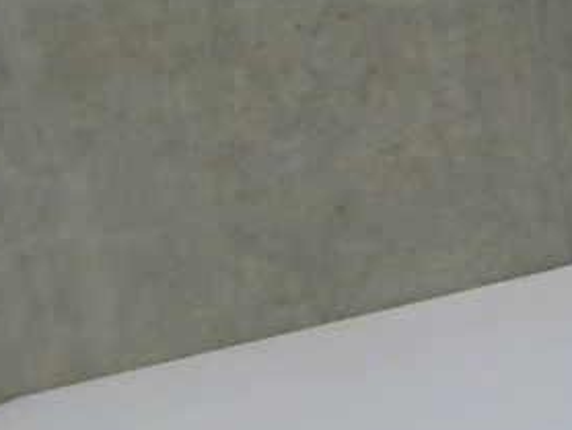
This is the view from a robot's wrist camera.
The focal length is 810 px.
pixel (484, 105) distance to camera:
27 in.
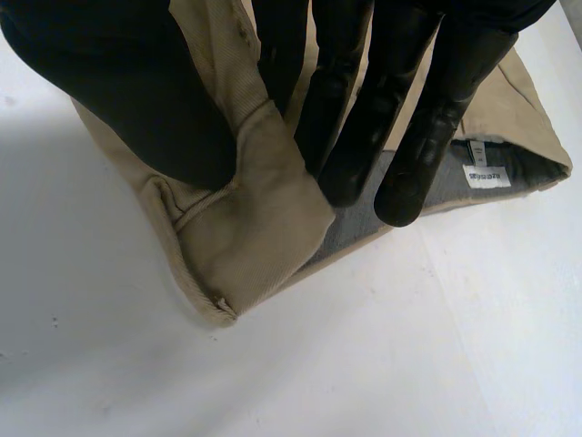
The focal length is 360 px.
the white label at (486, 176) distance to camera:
10 in.
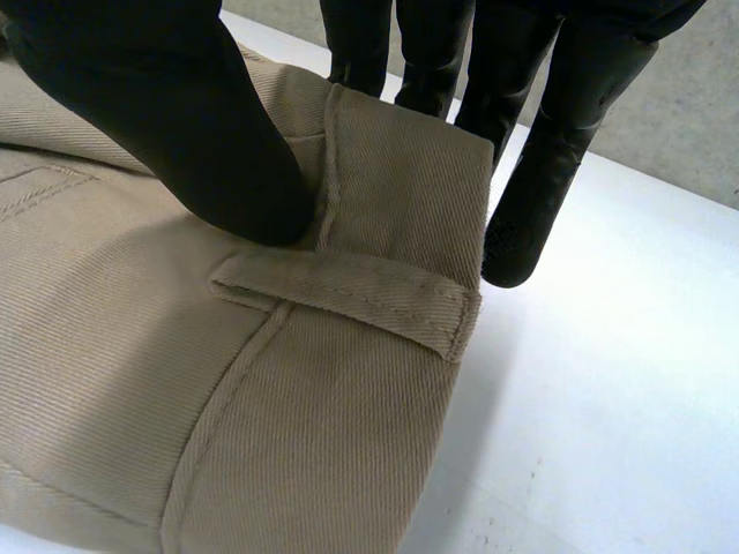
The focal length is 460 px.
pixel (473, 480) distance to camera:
6 in.
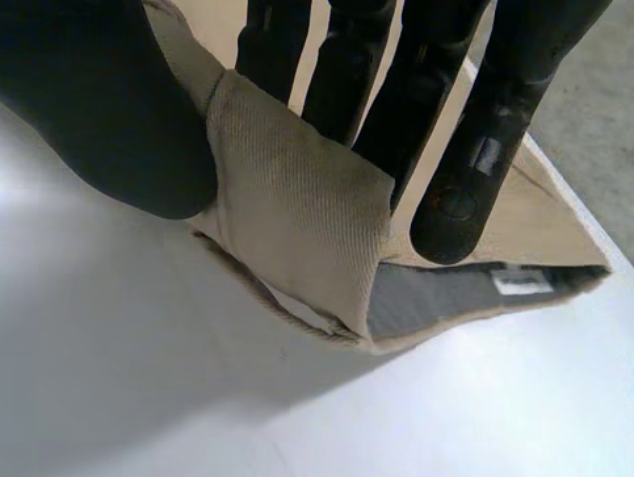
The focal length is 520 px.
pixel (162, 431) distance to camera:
6 in.
